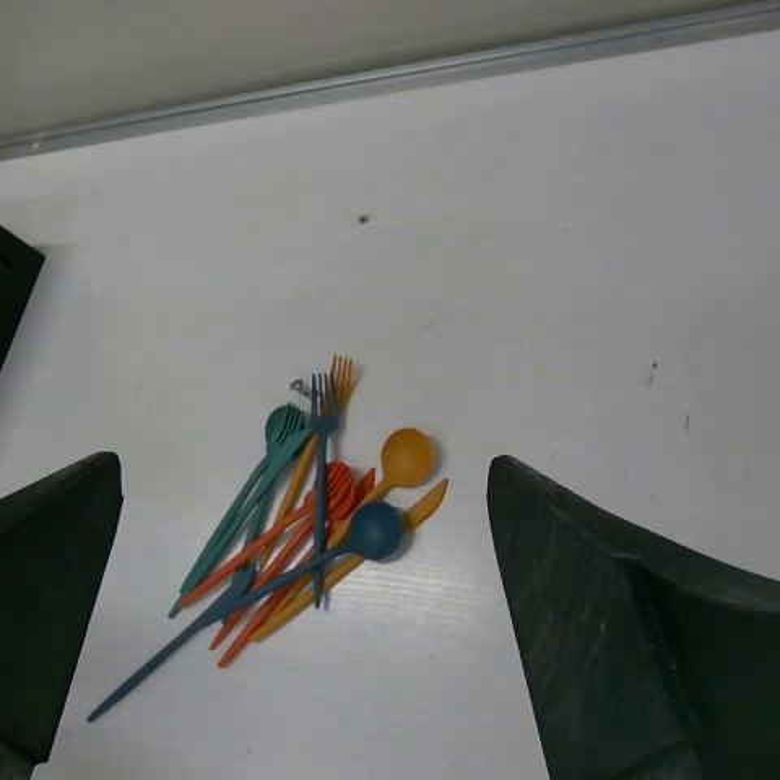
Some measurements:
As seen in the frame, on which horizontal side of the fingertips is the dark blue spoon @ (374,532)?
Right
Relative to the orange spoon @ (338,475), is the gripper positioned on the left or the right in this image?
Left
